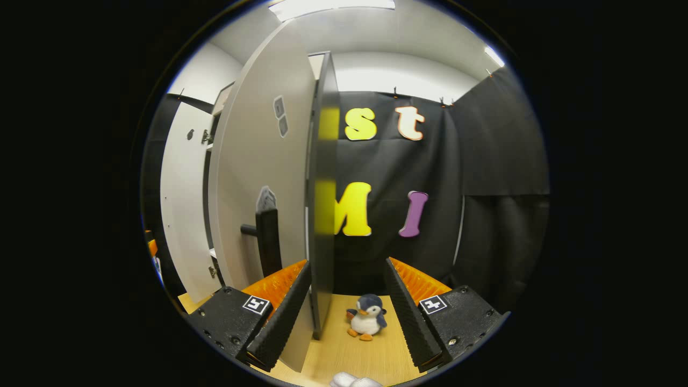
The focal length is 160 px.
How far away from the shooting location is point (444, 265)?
744 millimetres

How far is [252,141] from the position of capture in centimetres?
13.3

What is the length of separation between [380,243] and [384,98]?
90.6 centimetres

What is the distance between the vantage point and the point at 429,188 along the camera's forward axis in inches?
28.46

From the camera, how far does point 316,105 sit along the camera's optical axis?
0.278m

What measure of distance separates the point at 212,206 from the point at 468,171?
3.204 feet

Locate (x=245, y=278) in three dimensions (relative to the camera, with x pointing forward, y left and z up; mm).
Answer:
(126, 101, -84)

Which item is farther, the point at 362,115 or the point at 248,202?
the point at 362,115

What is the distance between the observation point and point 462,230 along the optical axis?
710mm

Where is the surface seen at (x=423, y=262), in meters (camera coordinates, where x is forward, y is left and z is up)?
(0.760, -0.431, -0.345)

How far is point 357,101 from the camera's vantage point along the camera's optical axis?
705 millimetres

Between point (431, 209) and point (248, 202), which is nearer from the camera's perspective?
point (248, 202)

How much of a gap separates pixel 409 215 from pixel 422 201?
10.3cm

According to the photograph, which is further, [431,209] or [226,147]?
[431,209]

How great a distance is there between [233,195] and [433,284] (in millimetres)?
182

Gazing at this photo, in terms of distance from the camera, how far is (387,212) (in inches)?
29.59

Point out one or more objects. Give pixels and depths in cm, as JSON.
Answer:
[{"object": "toy penguin", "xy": [366, 317], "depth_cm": 40.8}]

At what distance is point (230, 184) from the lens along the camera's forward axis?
0.113 m
